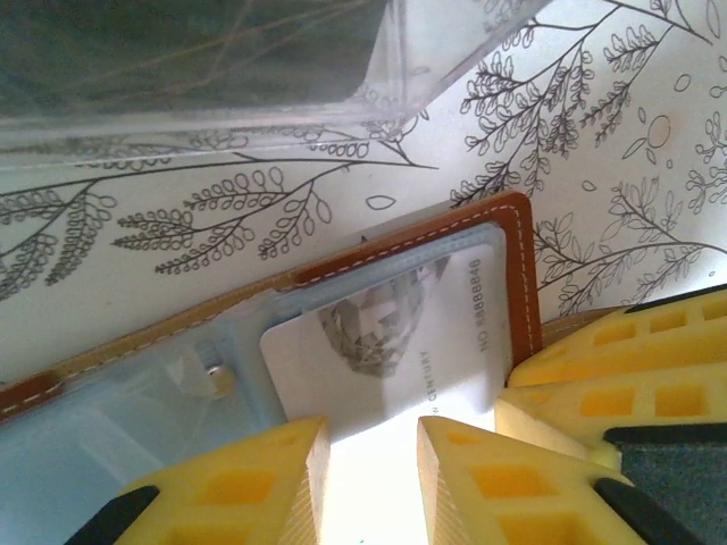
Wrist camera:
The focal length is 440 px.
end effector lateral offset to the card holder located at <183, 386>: left: 4 centimeters
